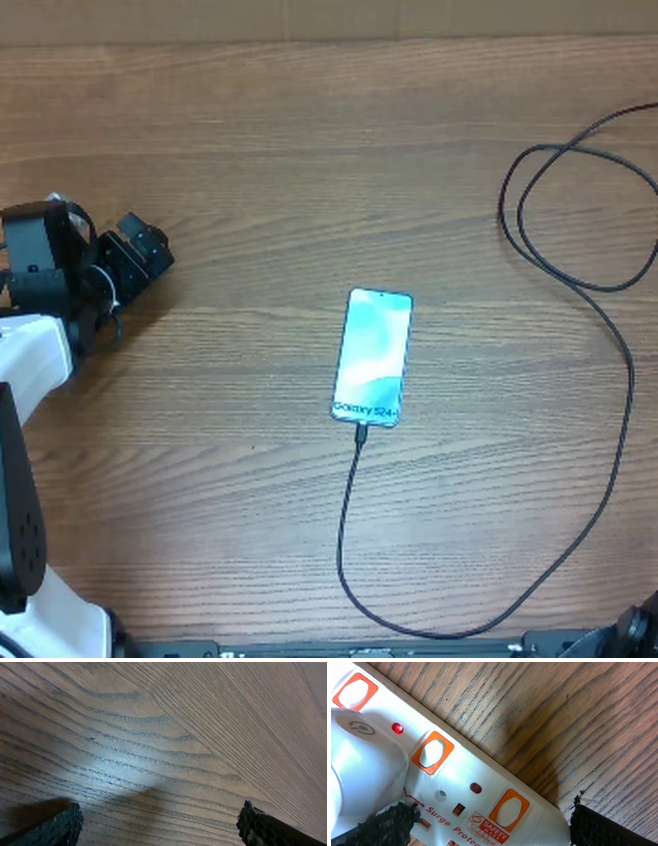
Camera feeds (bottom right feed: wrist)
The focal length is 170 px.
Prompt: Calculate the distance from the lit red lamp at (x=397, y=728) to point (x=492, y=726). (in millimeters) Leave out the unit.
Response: 57

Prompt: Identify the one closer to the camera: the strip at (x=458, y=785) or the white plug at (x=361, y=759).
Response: white plug

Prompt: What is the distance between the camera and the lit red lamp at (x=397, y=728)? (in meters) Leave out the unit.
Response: 0.092

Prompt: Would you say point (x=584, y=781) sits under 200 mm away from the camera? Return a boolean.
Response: true

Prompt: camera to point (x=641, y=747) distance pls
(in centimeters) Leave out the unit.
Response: 10.2

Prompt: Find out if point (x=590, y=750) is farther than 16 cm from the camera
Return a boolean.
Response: false

